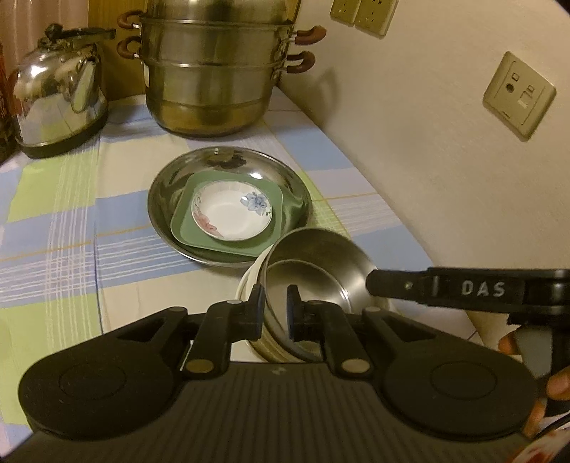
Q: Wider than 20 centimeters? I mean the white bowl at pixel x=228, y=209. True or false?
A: false
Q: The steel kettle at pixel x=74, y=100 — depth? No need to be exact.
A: Approximately 31 centimeters.
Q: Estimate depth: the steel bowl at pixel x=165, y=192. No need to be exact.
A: About 33 centimeters from the camera.
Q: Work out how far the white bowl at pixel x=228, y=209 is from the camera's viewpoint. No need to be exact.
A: 36 centimeters or so.
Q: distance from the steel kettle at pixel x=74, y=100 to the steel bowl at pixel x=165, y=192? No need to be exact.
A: About 26 centimeters apart.
